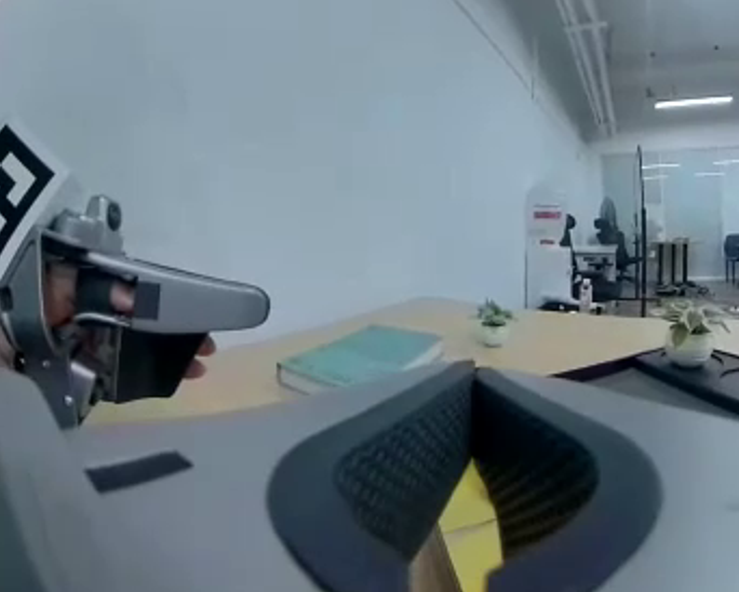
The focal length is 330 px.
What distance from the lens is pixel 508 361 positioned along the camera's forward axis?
0.583 m

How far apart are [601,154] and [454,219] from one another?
4560mm

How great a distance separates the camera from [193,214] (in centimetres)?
64.6

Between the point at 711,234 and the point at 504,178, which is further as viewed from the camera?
the point at 711,234

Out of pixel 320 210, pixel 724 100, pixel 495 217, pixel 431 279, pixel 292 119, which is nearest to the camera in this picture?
pixel 292 119

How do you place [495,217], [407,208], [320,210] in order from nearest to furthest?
[320,210], [407,208], [495,217]

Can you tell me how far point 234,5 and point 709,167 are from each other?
5.805 m

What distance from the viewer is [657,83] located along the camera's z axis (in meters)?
2.939

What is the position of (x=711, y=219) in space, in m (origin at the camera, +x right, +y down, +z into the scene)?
(4.897, -0.780, 2.980)

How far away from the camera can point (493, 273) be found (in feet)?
5.773

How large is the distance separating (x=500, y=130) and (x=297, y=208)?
1507 mm

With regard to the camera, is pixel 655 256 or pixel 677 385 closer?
pixel 677 385

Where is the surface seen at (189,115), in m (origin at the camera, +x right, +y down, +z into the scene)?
(-0.388, -0.330, 0.593)

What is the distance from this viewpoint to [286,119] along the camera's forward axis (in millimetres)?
748

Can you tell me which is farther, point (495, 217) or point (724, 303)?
point (724, 303)

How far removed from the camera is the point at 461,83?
1314 mm

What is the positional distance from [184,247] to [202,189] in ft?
0.392

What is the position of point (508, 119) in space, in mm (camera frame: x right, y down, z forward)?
(887, -1150, 1792)

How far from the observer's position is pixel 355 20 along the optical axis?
814 millimetres

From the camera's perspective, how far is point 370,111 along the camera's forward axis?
0.937 metres

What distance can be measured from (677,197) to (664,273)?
49.39 inches

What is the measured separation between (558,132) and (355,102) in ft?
10.366

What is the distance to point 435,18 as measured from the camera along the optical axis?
1089mm
